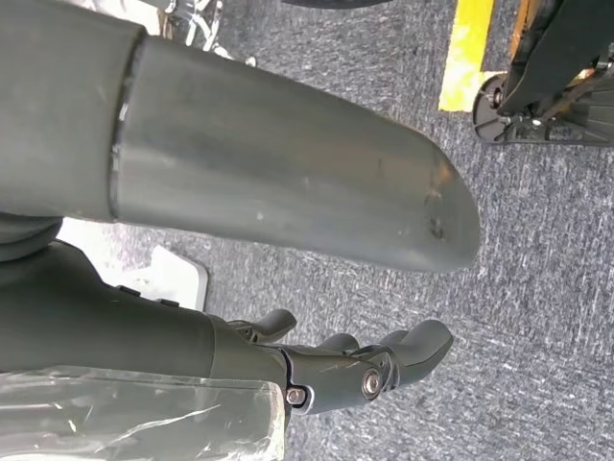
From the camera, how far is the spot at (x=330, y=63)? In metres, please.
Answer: Approx. 0.870 metres
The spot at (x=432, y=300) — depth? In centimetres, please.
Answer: Approx. 69.0 centimetres
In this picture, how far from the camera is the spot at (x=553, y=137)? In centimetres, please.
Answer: Approx. 54.7 centimetres
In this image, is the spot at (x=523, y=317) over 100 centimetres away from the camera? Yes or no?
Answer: No
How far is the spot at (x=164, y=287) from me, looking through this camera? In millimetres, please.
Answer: Approx. 1247 millimetres
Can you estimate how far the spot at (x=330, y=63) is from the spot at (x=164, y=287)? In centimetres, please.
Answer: Approx. 79.3 centimetres
